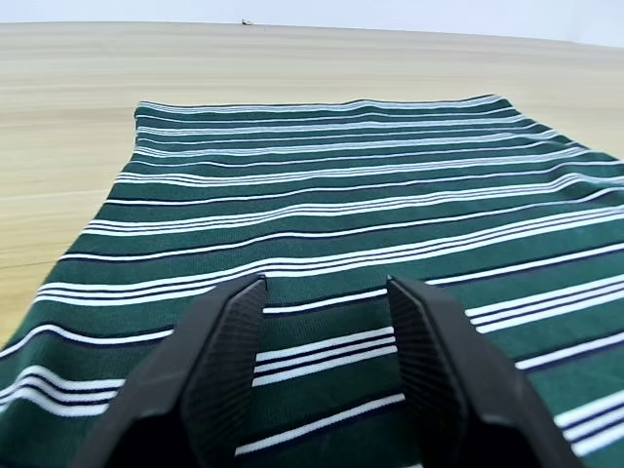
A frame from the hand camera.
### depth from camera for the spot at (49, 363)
approx. 0.094 m

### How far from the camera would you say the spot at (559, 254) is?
approx. 0.145 m

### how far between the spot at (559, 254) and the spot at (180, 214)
approx. 0.190 m

